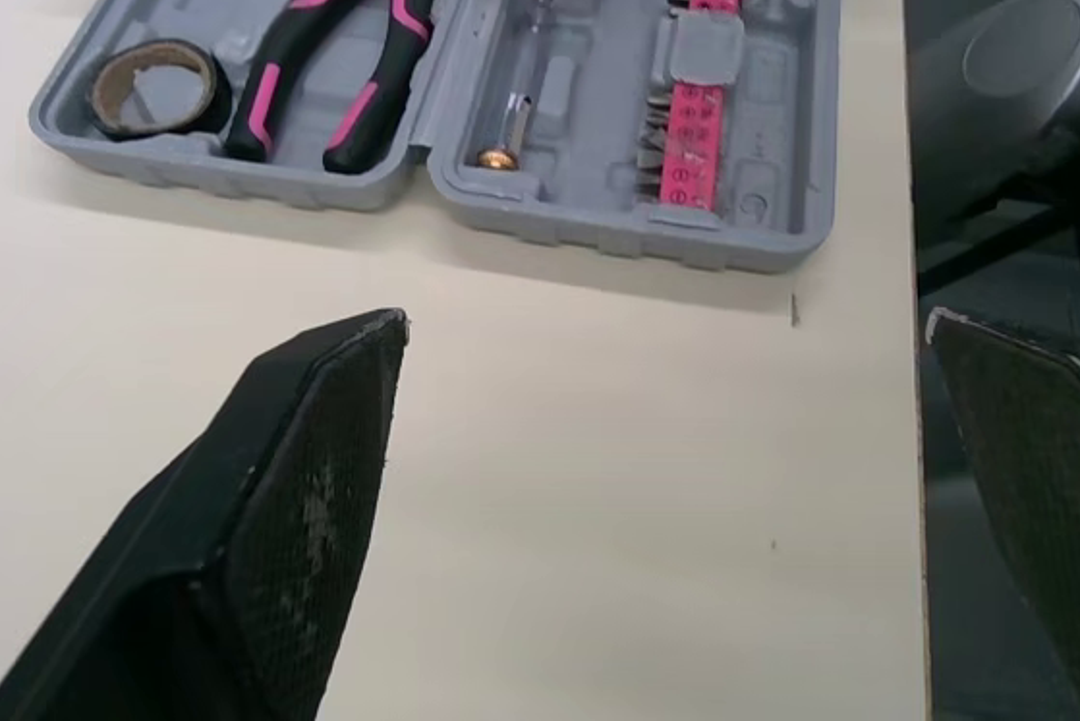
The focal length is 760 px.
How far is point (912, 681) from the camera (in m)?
0.184
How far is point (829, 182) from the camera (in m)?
0.220
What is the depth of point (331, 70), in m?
0.253
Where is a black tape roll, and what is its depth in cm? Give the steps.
Position in the image: (111, 87)
Edge pixels: (86, 94), (229, 82)
Size in pixels = sqrt((229 - 86)^2 + (94 - 82)^2) = 144 px
True size ≈ 4.3 cm
Distance from the camera = focal length * true size / size in pixels = 760 * 4.3 / 144 = 22.7 cm
